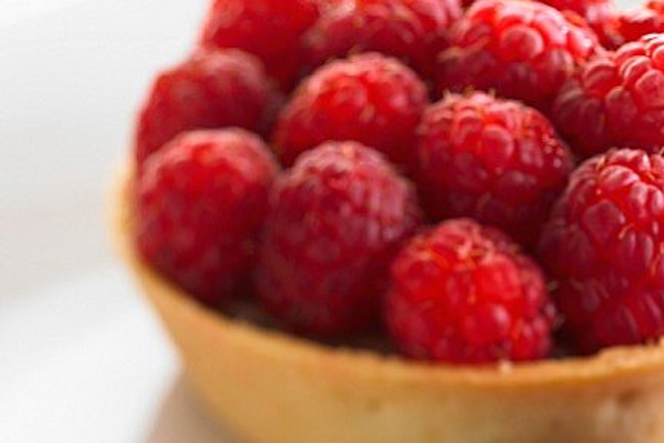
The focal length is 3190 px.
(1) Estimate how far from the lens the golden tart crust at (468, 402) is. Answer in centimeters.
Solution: 37.0 centimeters.
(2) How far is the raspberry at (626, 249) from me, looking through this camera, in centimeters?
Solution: 36.1 centimeters.
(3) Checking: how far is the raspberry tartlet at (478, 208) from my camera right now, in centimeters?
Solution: 36.6 centimeters.
